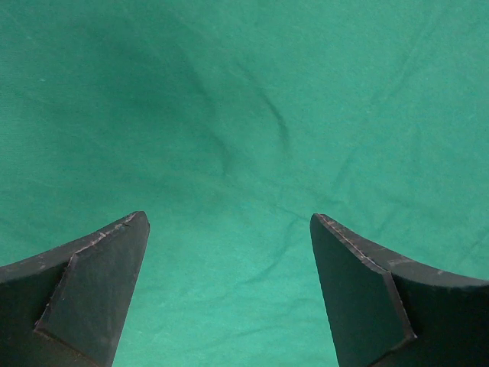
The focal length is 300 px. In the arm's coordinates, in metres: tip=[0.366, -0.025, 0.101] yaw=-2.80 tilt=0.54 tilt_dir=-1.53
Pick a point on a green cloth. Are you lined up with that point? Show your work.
Green cloth: at (228, 118)
Where the gripper would land: (212, 168)
Error right in the image: about 0.012 m
Error up in the image: about 0.037 m
Image right, in the arm's axes = (cos(yaw), sin(yaw)) = (cos(-2.80), sin(-2.80)) = (-0.942, -0.335)
Image up, in the arm's axes = (-sin(yaw), cos(yaw)) = (0.335, -0.942)
Move = error right * image right + error up * image up = 0.012 * (-0.942, -0.335) + 0.037 * (0.335, -0.942) = (0.001, -0.039) m
Goal = tip + move = (0.366, -0.025) + (0.001, -0.039) = (0.367, -0.064) m
Distance to move = sqrt(0.001^2 + (-0.039)^2) = 0.039 m
Lined up (within 0.02 m)? 0.039 >= 0.02, so no
